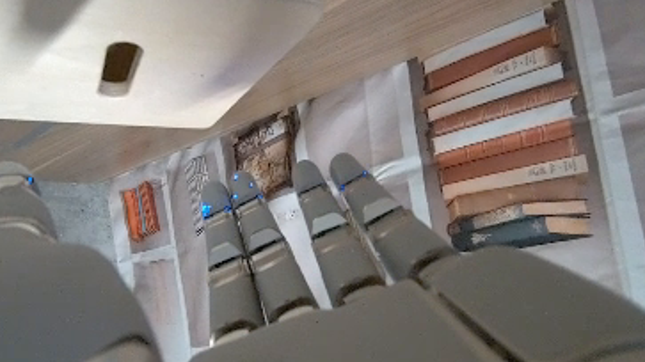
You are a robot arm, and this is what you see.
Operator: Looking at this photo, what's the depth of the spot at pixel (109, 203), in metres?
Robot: Its depth is about 0.91 m.
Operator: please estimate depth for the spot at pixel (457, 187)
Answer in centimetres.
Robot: Close to 48 cm.
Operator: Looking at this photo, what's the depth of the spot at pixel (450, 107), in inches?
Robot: Estimated at 19 in.
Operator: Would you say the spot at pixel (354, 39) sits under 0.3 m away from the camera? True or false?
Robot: false
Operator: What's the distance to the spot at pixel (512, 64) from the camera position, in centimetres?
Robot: 46 cm, roughly.
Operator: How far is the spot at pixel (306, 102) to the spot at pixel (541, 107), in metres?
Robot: Roughly 0.28 m.
